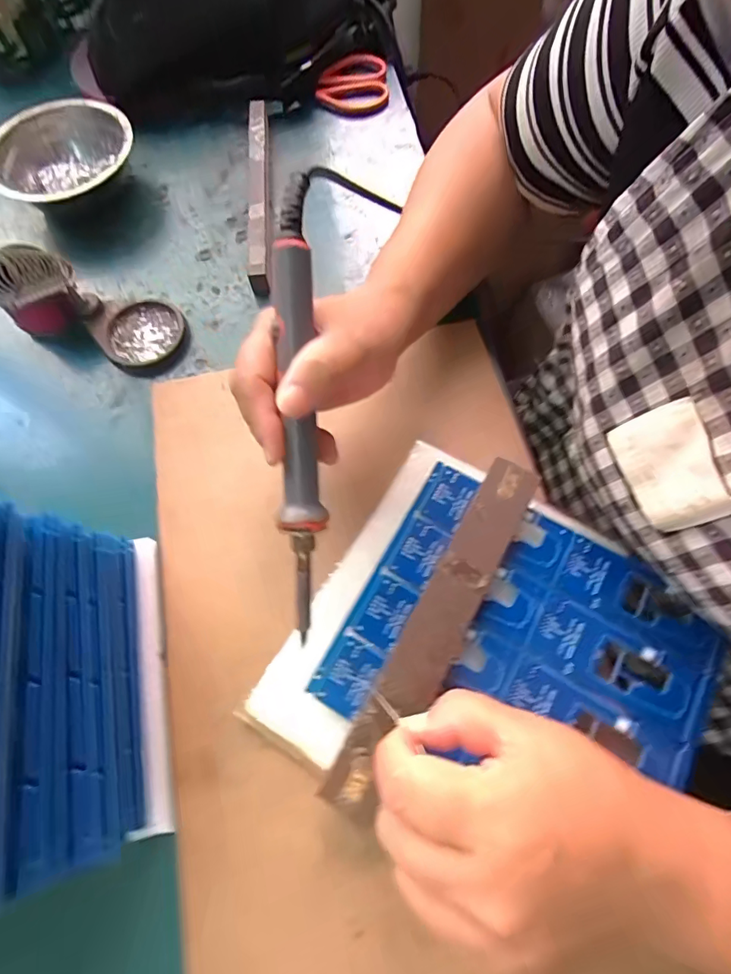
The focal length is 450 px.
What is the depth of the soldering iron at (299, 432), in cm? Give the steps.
Edge pixels: (290, 183), (308, 632)
Real size across the view ≈ 22.2 cm
Size in pixels = √((308 − 290)² + (632 − 183)²) = 449 px
Depth = focal length × real size / size in pixels = 450 × 22.2 / 449 = 22.2 cm
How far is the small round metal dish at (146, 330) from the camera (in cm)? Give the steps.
Edge pixels: (105, 333), (186, 333)
Real size across the view ≈ 6.7 cm
Size in pixels = 186 − 105 = 81 px
Depth = focal length × real size / size in pixels = 450 × 6.7 / 81 = 37.2 cm
